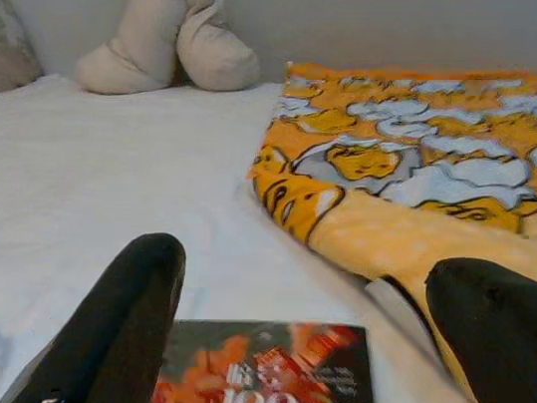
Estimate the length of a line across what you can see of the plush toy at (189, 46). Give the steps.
True span: about 37.8 cm
Opposite edges: (100, 46), (246, 46)
Apparent span = 246 - 100 = 146 px
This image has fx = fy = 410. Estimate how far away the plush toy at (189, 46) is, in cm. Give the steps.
Distance from the camera = focal length * true span / apparent span = 410 * 37.8 / 146 = 106.2 cm
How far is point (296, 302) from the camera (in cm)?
31.3
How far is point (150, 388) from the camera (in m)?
0.079
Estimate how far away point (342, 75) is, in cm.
101.4
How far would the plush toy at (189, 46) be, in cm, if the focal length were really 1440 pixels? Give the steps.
Distance from the camera = focal length * true span / apparent span = 1440 * 37.8 / 146 = 372.8 cm
